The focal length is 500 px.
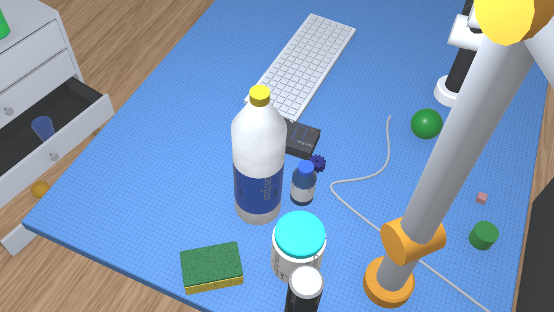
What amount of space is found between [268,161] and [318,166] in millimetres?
242

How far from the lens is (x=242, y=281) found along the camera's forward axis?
2.837ft

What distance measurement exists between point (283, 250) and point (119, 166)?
0.416 m

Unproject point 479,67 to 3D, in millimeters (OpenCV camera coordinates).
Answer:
(188, -82, 467)

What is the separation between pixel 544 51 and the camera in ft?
1.314

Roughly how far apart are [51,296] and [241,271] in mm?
1149

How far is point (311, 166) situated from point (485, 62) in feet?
1.581

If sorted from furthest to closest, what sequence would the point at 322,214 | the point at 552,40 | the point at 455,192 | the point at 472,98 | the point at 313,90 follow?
the point at 313,90, the point at 322,214, the point at 455,192, the point at 472,98, the point at 552,40

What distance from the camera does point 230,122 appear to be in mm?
1098

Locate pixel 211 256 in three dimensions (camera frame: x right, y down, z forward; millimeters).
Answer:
(-112, 172, 860)

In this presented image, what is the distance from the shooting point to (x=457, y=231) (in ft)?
3.134

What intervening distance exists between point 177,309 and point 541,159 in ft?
5.316

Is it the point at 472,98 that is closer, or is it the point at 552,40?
the point at 552,40

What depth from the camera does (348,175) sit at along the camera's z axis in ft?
3.359

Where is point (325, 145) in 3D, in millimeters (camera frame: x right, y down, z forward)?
(103, -22, 1069)

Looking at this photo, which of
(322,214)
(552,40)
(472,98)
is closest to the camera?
(552,40)

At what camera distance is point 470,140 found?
0.526 meters

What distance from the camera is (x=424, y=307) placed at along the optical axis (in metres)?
0.862

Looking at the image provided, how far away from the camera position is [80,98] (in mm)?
1902

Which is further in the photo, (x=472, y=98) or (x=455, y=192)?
(x=455, y=192)

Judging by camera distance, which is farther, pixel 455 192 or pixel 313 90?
pixel 313 90

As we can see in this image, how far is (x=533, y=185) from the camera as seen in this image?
2.067 meters

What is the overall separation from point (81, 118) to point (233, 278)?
43.79 inches
